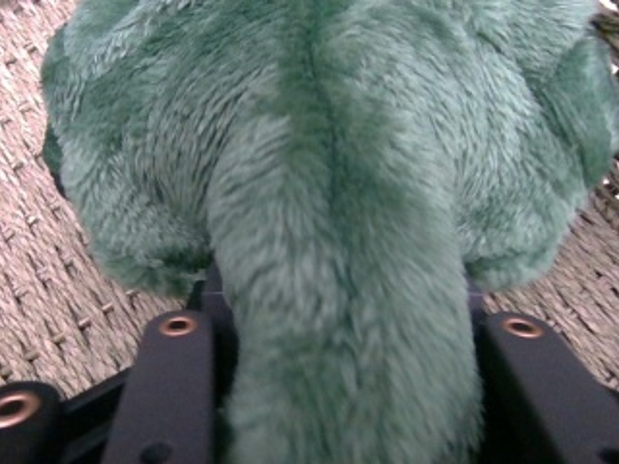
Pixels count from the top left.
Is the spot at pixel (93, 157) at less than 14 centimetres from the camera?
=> yes
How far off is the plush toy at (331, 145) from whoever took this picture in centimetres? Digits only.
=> 7.4
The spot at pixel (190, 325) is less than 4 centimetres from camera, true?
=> no
